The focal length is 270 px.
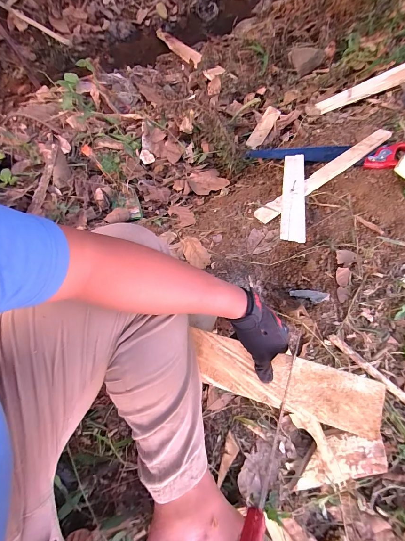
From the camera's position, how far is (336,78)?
1131 mm

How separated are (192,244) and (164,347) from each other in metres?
0.315

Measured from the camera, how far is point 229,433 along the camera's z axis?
20.48 inches

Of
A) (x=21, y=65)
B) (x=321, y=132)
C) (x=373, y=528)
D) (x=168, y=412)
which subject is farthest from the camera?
(x=21, y=65)

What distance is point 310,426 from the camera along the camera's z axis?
0.535m

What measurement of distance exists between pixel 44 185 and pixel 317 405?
0.909 metres

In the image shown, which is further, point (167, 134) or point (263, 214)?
point (167, 134)

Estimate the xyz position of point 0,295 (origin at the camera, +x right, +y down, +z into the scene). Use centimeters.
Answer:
(-18.5, 2.3, 24.4)

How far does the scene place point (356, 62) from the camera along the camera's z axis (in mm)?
1104

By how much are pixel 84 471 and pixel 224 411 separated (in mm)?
272

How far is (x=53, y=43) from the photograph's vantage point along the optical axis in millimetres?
1472

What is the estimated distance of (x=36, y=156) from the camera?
3.059ft

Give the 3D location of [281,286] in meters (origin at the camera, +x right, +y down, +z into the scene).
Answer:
(0.185, 0.037, 0.624)

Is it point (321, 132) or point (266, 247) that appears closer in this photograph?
point (266, 247)

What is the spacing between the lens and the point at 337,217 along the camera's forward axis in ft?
2.204

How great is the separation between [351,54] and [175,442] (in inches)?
57.74

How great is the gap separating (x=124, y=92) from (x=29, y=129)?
15.40 inches

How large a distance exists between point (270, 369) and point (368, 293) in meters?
0.332

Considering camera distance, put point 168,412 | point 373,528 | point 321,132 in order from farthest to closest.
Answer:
point 321,132
point 373,528
point 168,412

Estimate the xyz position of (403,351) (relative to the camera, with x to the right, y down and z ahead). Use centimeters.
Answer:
(45.8, 18.4, 61.4)

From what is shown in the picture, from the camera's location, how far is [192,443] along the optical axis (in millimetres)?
408

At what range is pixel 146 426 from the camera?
397mm

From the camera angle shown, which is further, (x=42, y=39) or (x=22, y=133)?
(x=42, y=39)
